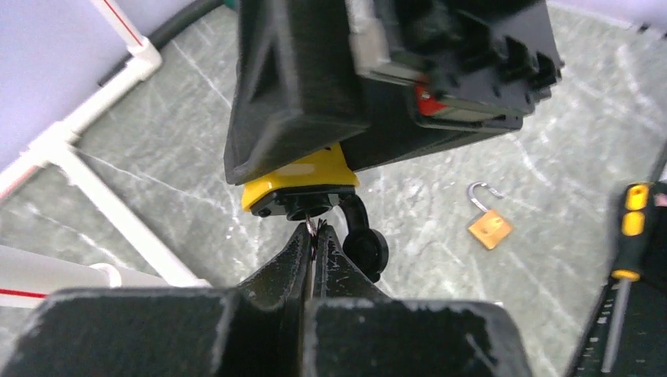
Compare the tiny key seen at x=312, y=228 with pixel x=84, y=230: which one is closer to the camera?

The tiny key seen at x=312, y=228.

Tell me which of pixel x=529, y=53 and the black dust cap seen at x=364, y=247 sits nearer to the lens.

Pixel x=529, y=53.

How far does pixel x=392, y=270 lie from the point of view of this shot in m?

Approximately 0.366 m.

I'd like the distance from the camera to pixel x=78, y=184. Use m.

Approximately 0.455 m.

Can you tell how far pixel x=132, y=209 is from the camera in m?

Approximately 0.445 m.

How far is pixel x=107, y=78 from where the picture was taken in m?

Approximately 0.526 m.

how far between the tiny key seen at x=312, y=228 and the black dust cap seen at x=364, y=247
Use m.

Approximately 0.026 m.

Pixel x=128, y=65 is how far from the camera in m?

Approximately 0.520 m.

